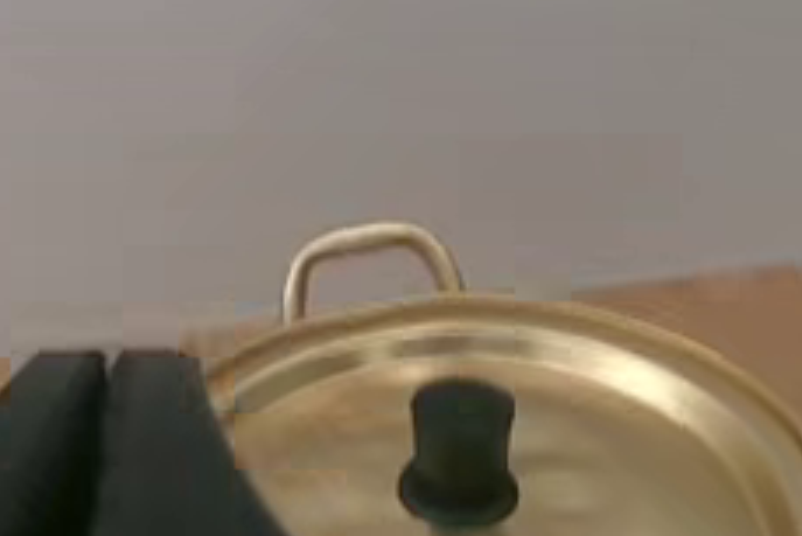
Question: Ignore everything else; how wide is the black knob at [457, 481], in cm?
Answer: Approx. 2.0 centimeters.

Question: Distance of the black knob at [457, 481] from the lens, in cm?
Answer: Approx. 30.0 centimeters.

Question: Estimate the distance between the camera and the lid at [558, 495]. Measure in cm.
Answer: Approx. 30.8 centimeters.

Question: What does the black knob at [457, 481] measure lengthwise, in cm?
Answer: Approx. 3.2 centimeters.

